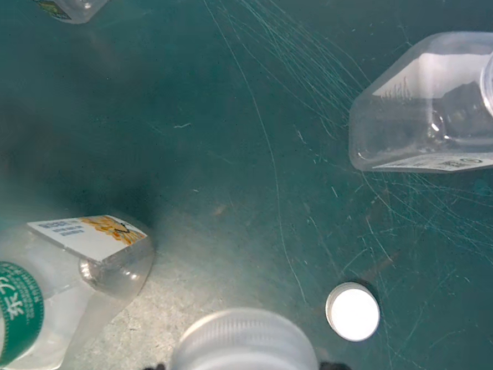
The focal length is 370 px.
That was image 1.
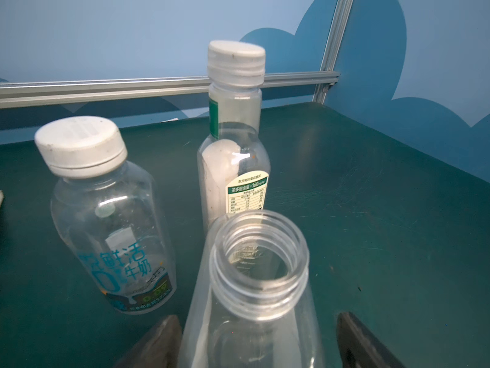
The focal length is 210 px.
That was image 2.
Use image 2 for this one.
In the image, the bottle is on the left.
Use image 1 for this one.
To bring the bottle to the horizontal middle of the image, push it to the left.
